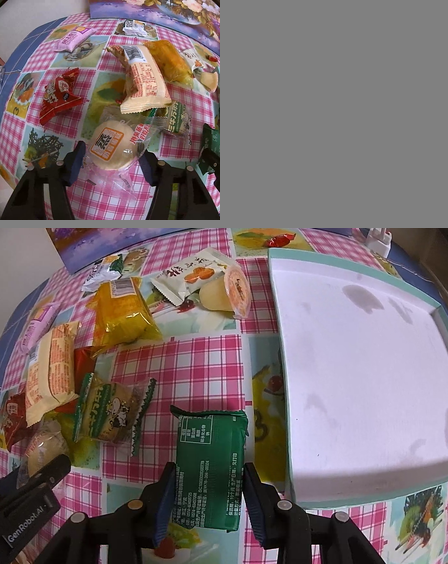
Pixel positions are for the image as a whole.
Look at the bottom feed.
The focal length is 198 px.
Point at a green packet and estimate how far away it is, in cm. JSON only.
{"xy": [210, 446], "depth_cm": 11.4}
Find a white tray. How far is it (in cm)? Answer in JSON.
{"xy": [365, 381], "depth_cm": 12.4}
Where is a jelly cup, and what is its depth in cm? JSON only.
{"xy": [230, 291], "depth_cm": 13.1}
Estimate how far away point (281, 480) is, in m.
0.126
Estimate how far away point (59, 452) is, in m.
0.152
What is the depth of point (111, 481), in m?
0.151
